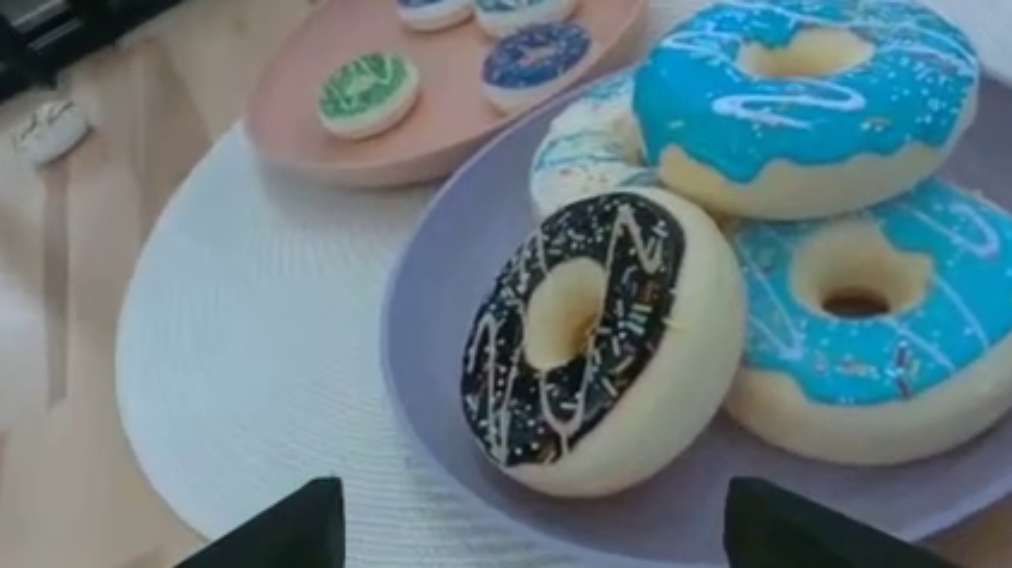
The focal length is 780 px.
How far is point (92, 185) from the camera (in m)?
0.436
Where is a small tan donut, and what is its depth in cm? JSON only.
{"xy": [61, 130], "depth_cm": 47.0}
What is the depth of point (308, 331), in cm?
29.2
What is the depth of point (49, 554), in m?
0.269
